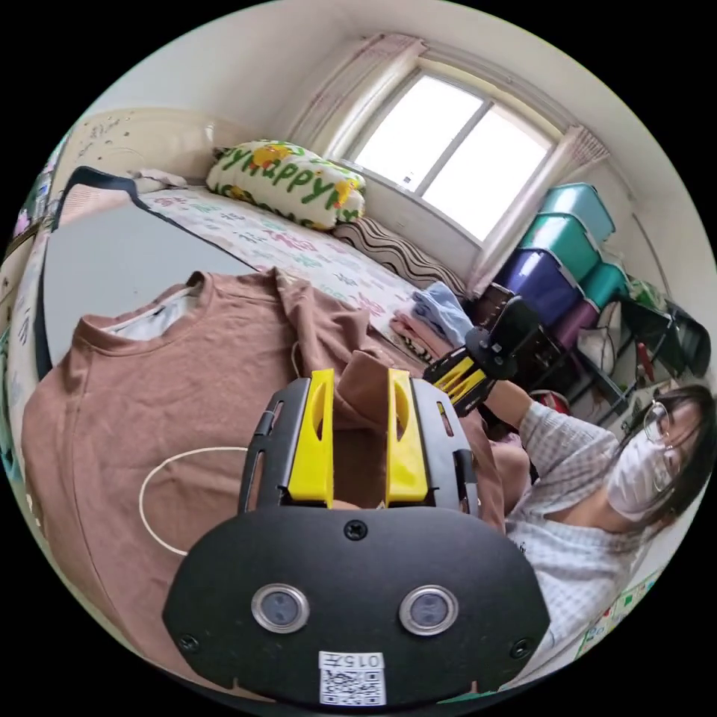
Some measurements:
Quick one: depth of the point at 482,290? Use inches. No need to be exact. Leave out the unit. 54
Quick one: depth of the point at 253,249? Use inches. No need to be exact. Leave out the unit. 23
Quick one: depth of the point at 269,299? Use inches. No need to be exact. Leave out the unit. 16
